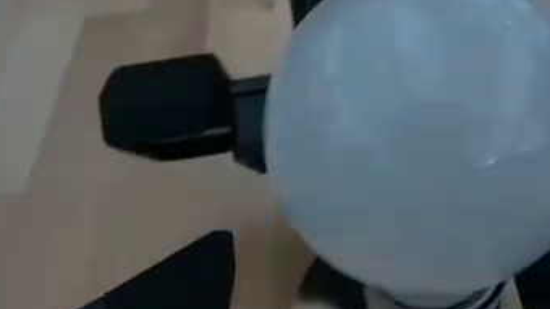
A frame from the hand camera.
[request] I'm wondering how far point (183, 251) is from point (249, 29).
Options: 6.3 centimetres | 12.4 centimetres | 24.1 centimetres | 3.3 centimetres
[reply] 24.1 centimetres
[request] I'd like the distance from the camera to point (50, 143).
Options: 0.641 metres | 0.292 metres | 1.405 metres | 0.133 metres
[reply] 0.292 metres
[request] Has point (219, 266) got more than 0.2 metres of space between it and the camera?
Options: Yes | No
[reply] No
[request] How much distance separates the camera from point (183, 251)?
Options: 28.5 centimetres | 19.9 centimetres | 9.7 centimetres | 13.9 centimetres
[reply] 9.7 centimetres
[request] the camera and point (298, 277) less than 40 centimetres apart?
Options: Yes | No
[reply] Yes
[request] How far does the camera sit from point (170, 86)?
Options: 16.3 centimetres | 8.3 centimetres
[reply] 16.3 centimetres
